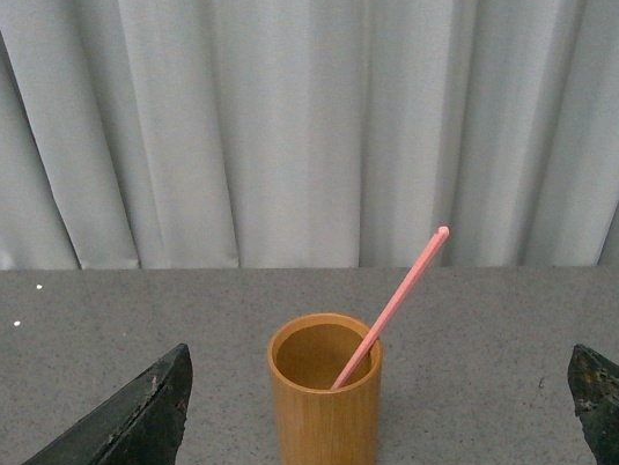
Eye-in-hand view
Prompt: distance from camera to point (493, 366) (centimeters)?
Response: Around 47.0 centimeters.

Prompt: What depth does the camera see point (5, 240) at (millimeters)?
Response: Looks like 642 millimeters.

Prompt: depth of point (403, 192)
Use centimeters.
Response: Point (403, 192) sits about 62.3 centimeters away.

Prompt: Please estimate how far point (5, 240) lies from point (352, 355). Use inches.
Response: ~21.3 inches

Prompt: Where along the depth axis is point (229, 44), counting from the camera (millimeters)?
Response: It's about 547 millimeters away.

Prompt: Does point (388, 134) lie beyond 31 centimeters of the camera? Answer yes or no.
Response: yes

